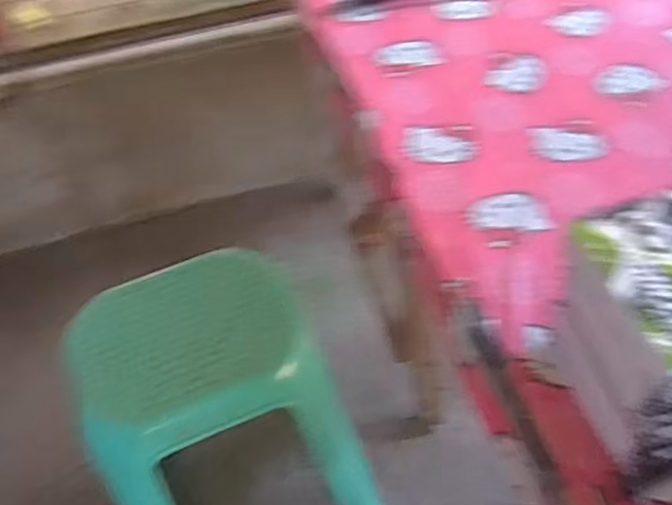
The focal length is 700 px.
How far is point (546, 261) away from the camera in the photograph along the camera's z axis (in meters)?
0.71

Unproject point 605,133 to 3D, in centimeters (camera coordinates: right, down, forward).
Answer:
(32.6, -14.3, 83.2)

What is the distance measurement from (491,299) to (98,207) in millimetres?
1546

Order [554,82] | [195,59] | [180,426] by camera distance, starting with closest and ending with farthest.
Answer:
[554,82], [180,426], [195,59]

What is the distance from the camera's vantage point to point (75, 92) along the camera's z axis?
185.9cm

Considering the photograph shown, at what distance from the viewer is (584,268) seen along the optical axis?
0.53 m

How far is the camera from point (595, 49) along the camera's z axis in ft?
3.11

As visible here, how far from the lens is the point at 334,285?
165.3 centimetres

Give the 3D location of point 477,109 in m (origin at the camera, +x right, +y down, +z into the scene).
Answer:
(0.178, -0.179, 0.879)

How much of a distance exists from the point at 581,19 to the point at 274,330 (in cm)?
62.4

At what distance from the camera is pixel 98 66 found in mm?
1851

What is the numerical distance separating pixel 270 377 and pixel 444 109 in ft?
1.47

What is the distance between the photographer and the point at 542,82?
0.90m

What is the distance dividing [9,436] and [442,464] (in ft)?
3.31

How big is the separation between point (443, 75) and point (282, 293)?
0.38 m

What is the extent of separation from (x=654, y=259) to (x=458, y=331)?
225mm

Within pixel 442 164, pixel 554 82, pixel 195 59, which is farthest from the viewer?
pixel 195 59

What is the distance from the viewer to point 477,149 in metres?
0.83

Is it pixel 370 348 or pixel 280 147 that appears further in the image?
pixel 280 147

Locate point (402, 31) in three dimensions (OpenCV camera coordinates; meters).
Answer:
(0.096, -0.314, 1.014)

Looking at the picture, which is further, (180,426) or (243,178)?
(243,178)

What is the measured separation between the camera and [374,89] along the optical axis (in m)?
0.93

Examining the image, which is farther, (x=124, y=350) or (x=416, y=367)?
(x=416, y=367)
